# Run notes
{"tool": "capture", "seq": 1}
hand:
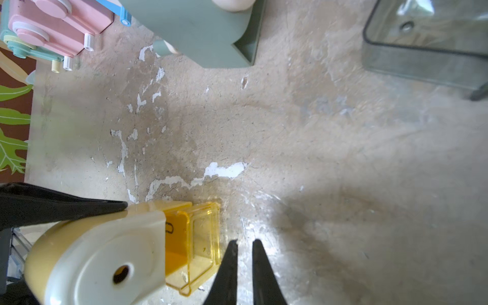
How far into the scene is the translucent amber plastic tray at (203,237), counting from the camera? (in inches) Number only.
5.4
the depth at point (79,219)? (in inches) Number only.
4.3
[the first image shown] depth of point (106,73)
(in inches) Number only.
10.1
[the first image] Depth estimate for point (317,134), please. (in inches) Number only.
4.2
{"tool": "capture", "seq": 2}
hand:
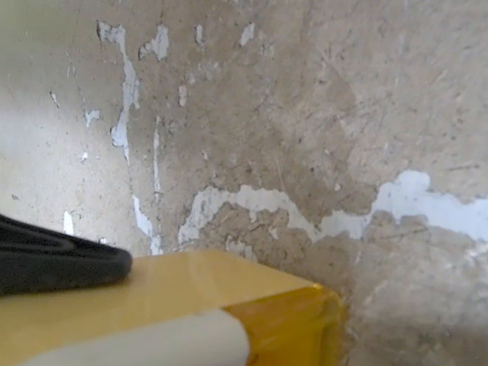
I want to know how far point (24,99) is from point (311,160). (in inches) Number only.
10.1
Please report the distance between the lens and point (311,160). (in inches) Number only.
4.7
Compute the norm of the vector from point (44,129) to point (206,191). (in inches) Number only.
6.6
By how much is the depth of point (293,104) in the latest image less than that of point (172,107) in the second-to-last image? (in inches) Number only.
2.0
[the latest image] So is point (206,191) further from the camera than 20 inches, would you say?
no
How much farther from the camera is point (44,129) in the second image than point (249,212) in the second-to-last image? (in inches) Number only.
6.2
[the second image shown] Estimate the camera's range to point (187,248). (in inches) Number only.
6.5
